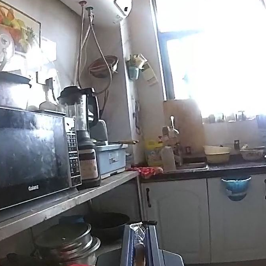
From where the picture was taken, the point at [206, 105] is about 2.04 metres away.
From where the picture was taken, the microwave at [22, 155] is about 0.62 metres away.
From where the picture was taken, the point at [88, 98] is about 1.09 metres away.
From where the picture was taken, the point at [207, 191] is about 1.40 metres away.
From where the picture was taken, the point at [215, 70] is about 2.04 metres away.
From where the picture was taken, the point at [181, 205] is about 1.45 metres away.
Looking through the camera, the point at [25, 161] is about 0.62 metres away.
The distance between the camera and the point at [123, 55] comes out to 1.87 metres.
